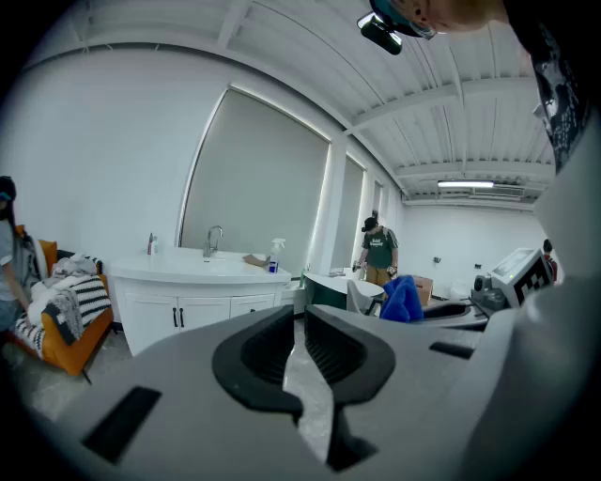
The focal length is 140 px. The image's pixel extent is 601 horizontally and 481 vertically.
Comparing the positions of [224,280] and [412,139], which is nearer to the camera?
[224,280]

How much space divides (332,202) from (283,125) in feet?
3.697

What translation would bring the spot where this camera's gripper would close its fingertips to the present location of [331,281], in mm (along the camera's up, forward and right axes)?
(-370, 1272, 311)

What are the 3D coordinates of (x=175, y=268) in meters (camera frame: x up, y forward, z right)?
(-0.151, 0.600, -0.654)

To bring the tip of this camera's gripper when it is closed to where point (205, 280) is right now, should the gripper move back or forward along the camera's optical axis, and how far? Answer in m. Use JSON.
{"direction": "forward", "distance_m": 0.508}

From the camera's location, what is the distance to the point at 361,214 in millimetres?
2509

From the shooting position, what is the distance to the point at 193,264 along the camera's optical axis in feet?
2.479

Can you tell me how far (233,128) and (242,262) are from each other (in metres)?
1.264

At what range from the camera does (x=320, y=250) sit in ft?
6.053

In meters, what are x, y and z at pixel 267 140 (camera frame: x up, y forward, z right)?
(1.041, 1.296, -0.338)

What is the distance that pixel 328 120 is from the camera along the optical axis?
1.655 meters

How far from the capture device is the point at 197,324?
63.4 cm

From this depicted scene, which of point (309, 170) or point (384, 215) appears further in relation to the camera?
point (384, 215)

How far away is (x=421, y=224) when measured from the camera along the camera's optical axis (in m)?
3.219

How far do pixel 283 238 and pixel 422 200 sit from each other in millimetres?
3972

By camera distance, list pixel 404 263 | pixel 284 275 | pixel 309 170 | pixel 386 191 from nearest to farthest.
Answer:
pixel 284 275 < pixel 309 170 < pixel 386 191 < pixel 404 263

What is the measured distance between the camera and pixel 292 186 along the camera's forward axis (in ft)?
5.152

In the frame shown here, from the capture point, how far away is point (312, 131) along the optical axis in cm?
160.9

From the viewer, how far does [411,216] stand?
3.422 metres

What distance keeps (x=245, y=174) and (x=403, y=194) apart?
4.220m

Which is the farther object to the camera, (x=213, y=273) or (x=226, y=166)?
(x=226, y=166)

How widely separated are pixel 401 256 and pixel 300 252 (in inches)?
134.00

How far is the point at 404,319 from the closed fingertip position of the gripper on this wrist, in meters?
0.115

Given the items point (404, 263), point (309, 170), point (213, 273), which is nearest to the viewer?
point (213, 273)

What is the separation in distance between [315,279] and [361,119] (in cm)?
217.2

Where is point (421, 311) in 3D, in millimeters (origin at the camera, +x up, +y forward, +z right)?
(-87, 129, 146)

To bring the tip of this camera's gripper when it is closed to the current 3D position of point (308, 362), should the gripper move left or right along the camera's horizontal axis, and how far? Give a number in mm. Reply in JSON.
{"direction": "right", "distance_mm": 69}
